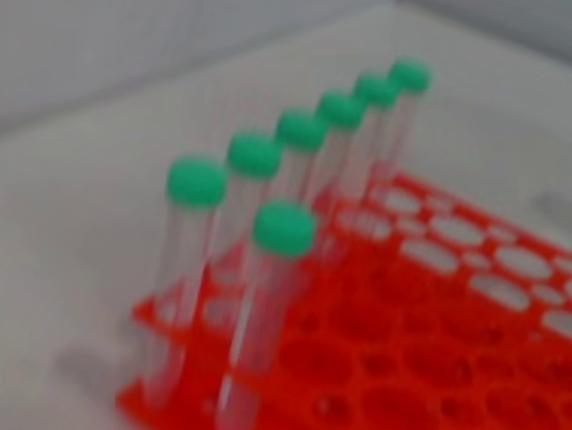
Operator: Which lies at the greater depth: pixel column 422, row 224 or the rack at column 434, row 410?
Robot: That would be pixel column 422, row 224.
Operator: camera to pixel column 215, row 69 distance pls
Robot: It's about 0.697 meters away.
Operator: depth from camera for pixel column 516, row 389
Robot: 0.368 meters from the camera.
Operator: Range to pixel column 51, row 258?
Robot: I'd estimate 0.455 meters.
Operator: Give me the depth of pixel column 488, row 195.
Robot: It's about 0.624 meters away.
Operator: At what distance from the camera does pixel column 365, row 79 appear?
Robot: Its depth is about 0.439 meters.
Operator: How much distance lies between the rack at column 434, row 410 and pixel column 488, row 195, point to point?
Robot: Somewhere around 0.298 meters.
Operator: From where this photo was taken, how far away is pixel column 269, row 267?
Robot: Estimated at 0.318 meters.
